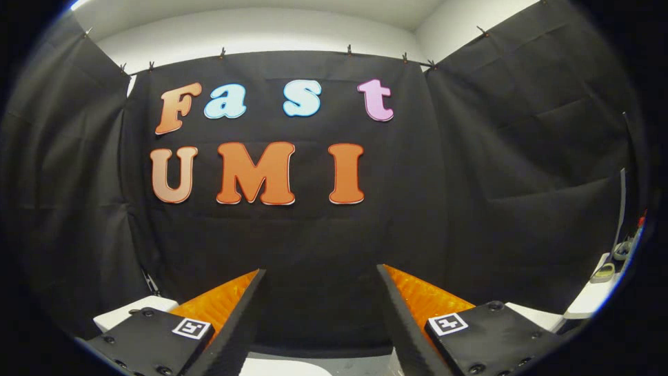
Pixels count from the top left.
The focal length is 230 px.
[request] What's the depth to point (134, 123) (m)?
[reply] 0.943 metres
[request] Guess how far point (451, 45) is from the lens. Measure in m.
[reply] 1.673 metres
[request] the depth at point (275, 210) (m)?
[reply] 1.028 metres
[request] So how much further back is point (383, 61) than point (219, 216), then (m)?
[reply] 0.272 metres
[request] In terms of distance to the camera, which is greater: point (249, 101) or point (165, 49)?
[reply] Point (165, 49)
